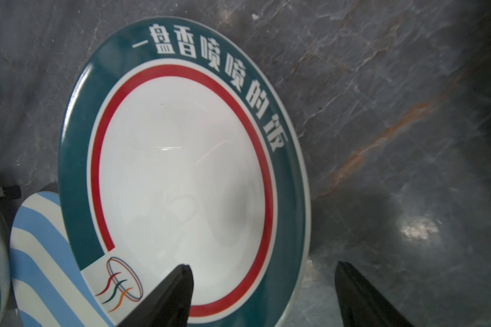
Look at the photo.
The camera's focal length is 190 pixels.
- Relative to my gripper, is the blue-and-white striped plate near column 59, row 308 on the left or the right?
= left
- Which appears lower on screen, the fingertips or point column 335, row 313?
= point column 335, row 313
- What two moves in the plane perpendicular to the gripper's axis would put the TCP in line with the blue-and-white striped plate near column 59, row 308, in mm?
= 231 to the left; 149 down
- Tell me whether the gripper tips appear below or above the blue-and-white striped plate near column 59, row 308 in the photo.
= above
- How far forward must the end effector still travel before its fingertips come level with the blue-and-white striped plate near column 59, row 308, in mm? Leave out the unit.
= 66
